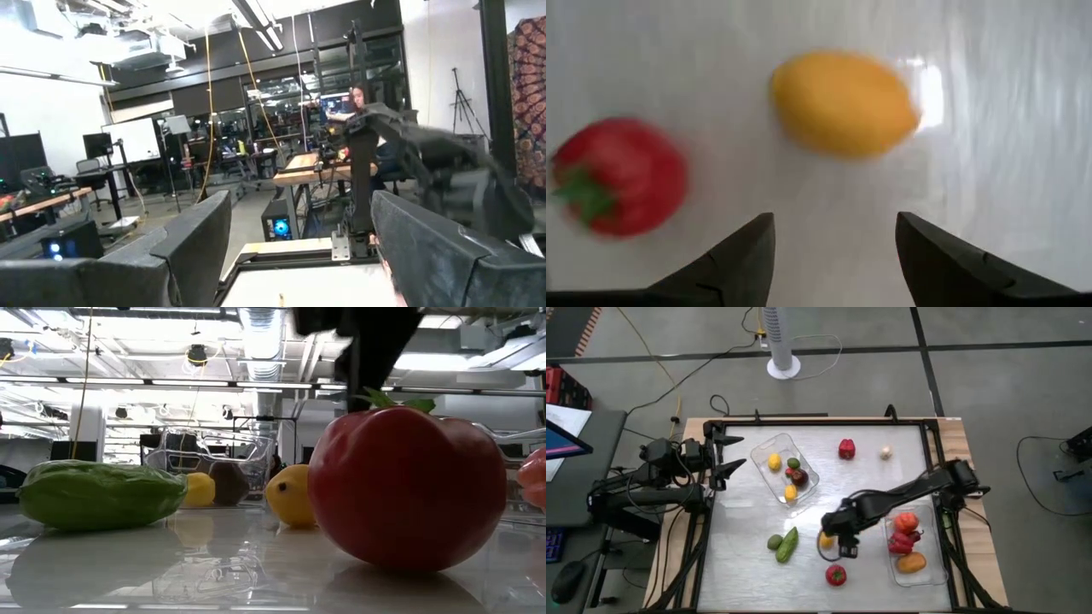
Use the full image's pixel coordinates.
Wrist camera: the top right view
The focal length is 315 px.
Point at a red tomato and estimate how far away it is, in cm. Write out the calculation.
Position in the image: (618, 177)
Edge pixels: (579, 132), (662, 223)
Span in pixels = √((662 − 579)² + (223 − 132)²) = 123 px
Actual span ≈ 6.2 cm
Distance from the camera = focal length × actual span ÷ span in pixels = 315 × 6.2 ÷ 123 = 15.9 cm
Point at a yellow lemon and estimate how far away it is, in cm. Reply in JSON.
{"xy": [844, 104], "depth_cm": 16.8}
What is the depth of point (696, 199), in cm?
21.3
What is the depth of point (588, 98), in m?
0.21
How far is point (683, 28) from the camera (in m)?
0.20
